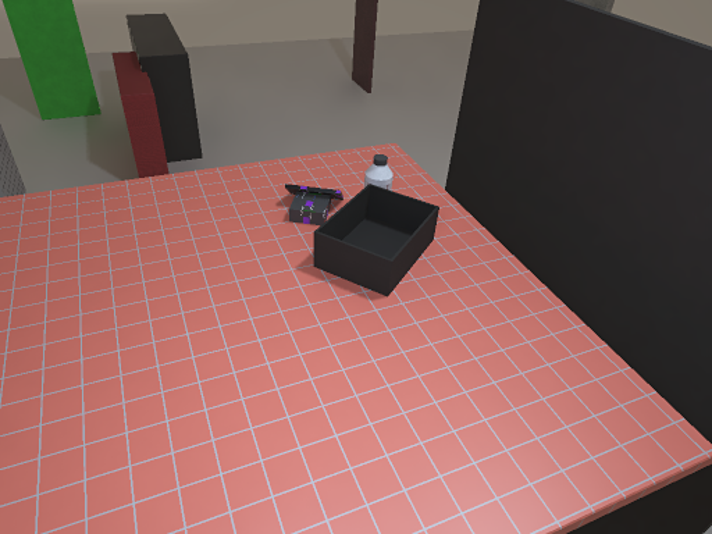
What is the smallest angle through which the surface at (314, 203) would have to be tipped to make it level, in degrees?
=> 0°.
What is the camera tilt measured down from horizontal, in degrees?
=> 38°.
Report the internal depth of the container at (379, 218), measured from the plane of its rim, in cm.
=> 8 cm.
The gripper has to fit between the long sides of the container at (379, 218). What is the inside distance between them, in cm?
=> 15 cm.
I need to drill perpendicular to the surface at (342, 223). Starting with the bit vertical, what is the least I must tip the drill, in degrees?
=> 90°.
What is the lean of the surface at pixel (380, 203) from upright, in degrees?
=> 0°.
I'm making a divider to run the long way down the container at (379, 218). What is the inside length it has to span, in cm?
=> 20 cm.
